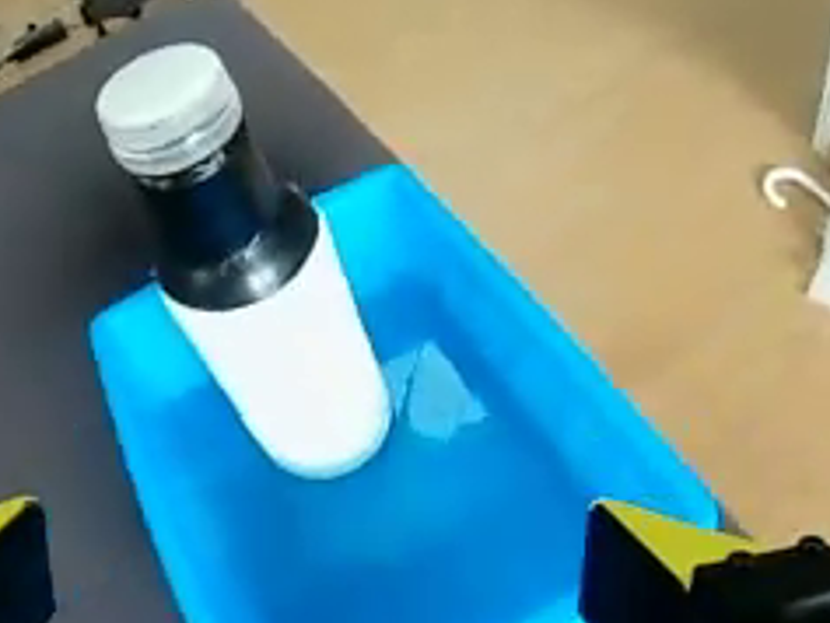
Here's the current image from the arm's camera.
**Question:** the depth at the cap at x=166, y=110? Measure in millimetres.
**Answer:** Roughly 197 mm

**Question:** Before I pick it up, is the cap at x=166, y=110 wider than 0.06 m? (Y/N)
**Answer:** N

